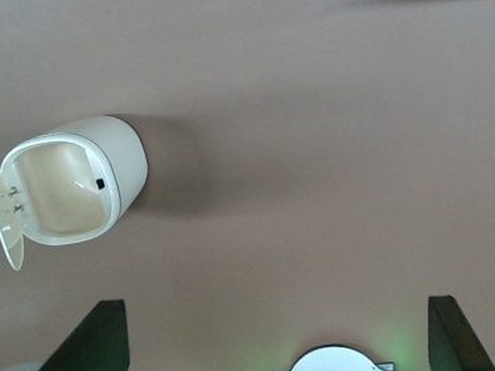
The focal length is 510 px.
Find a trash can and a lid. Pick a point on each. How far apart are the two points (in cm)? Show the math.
Trash can: pixel (66, 182), depth ≈ 60.9 cm
Lid: pixel (5, 202), depth ≈ 56.2 cm
Gap in the image plane ≈ 4.8 cm
Depth gap = 60.9 − 56.2 = 4.7 cm
Distance = √(gap in the image plane² + depth gap²) = √(4.8² + 4.7²) = 6.7 cm
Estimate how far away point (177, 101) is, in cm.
69.6
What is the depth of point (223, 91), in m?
0.69
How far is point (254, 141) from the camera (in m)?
0.71
